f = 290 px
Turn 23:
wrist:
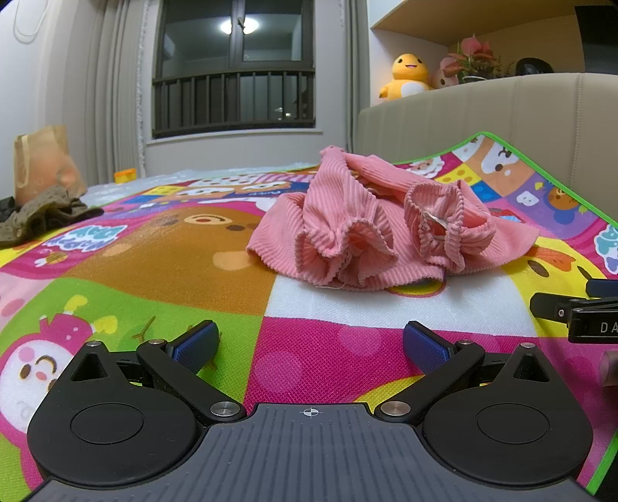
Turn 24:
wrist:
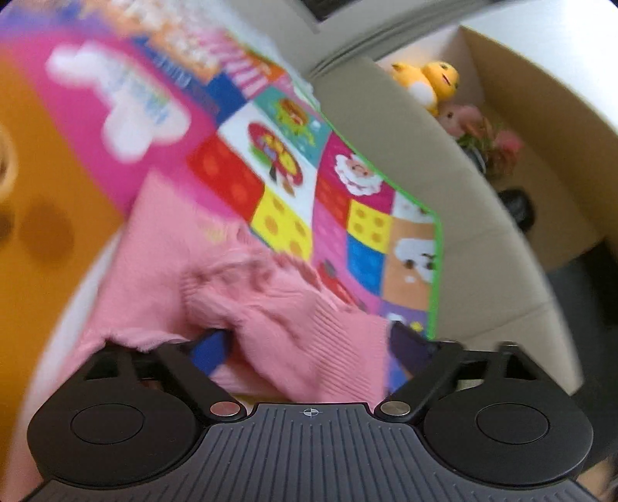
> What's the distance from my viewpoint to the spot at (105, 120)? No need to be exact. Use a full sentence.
Relative to the camera, the spot at (105, 120) sits at a depth of 16cm.
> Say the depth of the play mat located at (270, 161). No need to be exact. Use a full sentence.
Measured from the camera, the play mat located at (270, 161) is 40cm away.
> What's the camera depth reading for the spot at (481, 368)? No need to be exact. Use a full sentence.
In camera coordinates, the spot at (481, 368) has a depth of 8cm.
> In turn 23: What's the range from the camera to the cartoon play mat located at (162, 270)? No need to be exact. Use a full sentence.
Measured from the camera, the cartoon play mat located at (162, 270) is 20cm away.
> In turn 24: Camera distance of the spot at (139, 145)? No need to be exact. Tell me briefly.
The spot at (139, 145) appears at a camera distance of 19cm.
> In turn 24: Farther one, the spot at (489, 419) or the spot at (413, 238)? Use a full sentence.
Of the spot at (489, 419) and the spot at (413, 238), the one sitting further away is the spot at (413, 238).
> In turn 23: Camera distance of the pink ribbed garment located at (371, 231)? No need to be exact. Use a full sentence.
The z-distance from the camera to the pink ribbed garment located at (371, 231) is 17cm.
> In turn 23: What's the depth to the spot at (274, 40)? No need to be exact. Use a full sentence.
The estimated depth of the spot at (274, 40) from the camera is 193cm.
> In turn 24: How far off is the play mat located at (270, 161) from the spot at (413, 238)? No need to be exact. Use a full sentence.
distance from the spot at (413, 238) to the play mat located at (270, 161) is roughly 34cm
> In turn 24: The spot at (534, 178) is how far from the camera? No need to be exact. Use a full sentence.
The estimated depth of the spot at (534, 178) from the camera is 98cm.
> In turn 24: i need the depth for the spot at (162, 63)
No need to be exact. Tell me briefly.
The spot at (162, 63) appears at a camera distance of 27cm.
